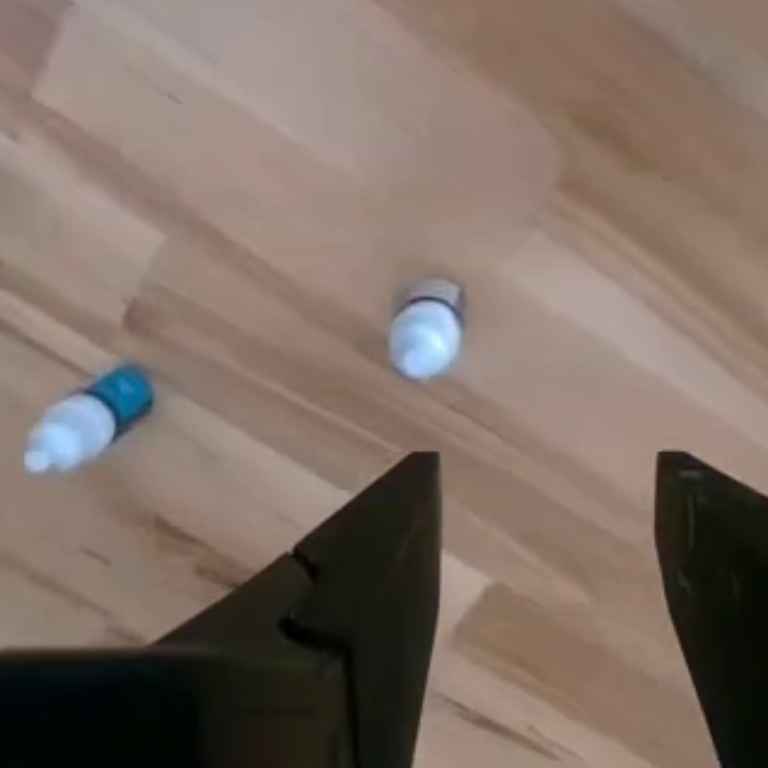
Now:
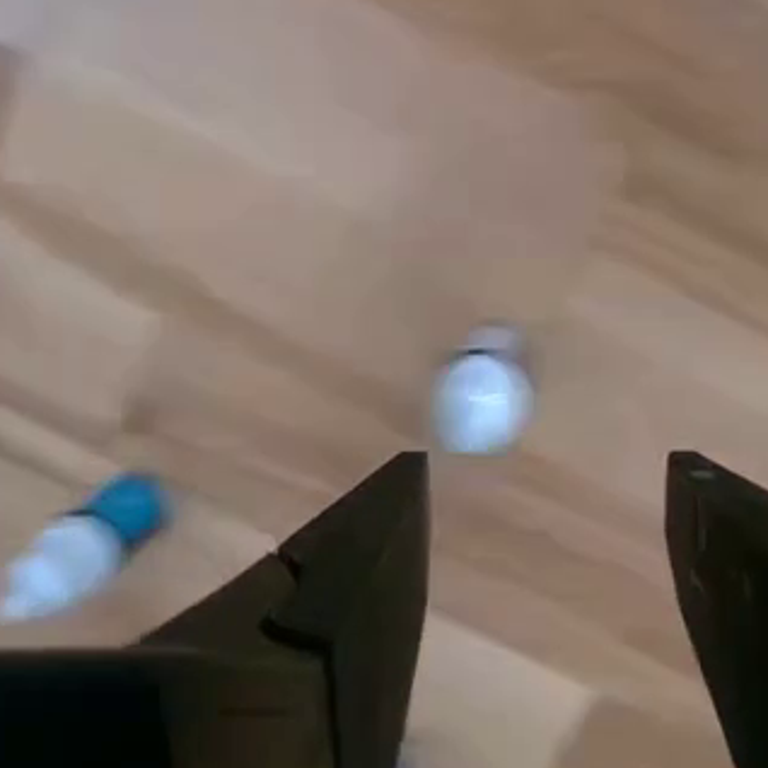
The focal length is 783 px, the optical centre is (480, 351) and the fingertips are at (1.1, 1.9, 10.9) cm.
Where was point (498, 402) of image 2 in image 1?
[441, 340]
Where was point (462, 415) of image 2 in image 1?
[412, 348]
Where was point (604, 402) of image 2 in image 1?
[523, 348]
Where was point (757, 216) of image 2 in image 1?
[660, 219]
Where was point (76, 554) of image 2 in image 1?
[83, 426]
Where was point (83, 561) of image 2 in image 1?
[87, 433]
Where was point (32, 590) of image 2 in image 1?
[46, 452]
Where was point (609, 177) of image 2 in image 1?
[549, 173]
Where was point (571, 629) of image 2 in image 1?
[477, 527]
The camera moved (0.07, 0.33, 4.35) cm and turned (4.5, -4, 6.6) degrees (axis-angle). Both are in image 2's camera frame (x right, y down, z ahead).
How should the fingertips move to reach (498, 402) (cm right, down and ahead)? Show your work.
Same point in image 1: (441, 340)
Lens distortion: small
With the camera's turn undone = (441, 340) rotated by (-4.5, 4, -6.6) degrees = (498, 403)
Shift in y = 403 - 402 = 1 px, too small to triangulate
Depth by eye ≈ 14.9 cm
Right of the camera = (x - centre x) × depth / focal length = (498 - 480) × 14.9 / 783 = 0.3 cm
Down from the camera = (y - centre y) × depth / focal length = (402 - 351) × 14.9 / 783 = 1.0 cm
From the fingertips = (right, down, depth) - fingertips = (0.3, 1.0, 14.9) - (1.1, 1.9, 10.9) = (-0.8, -0.9, 4.0) cm
Between the fingers? no
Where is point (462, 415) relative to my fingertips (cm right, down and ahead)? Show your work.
Same point in image 1: (412, 348)
Lens distortion: small
With the camera's turn undone = (412, 348) rotated by (-4.5, 4, -6.6) degrees = (470, 414)
Shift in x = 470 - 462 = 8 px, too small to triangulate
Depth by eye ≈ 14.9 cm
Right of the camera = (x - centre x) × depth / focal length = (462 - 480) × 14.9 / 783 = -0.3 cm
Down from the camera = (y - centre y) × depth / focal length = (415 - 351) × 14.9 / 783 = 1.2 cm
From the fingertips = (right, down, depth) - fingertips = (-0.3, 1.2, 14.9) - (1.1, 1.9, 10.9) = (-1.4, -0.7, 4.0) cm
Between the fingers? no
